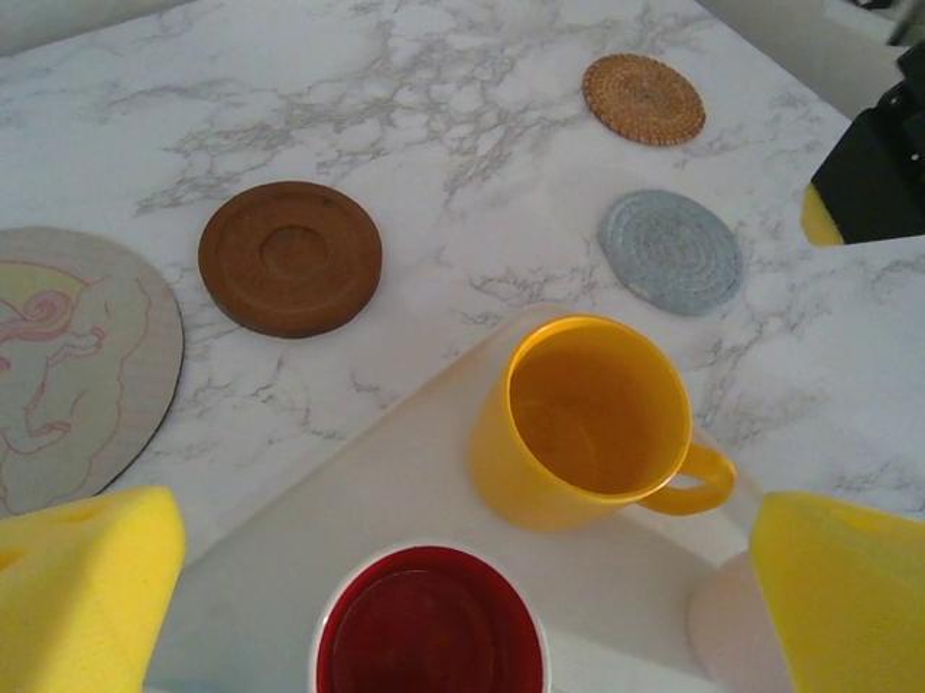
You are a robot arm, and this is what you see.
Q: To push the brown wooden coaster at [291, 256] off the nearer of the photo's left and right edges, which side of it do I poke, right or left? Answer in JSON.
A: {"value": "right"}
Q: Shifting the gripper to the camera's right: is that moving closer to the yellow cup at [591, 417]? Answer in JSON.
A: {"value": "yes"}
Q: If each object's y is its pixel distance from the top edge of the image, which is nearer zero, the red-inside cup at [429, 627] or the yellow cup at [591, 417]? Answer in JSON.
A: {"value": "the yellow cup"}
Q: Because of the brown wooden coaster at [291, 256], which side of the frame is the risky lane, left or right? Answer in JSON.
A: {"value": "left"}
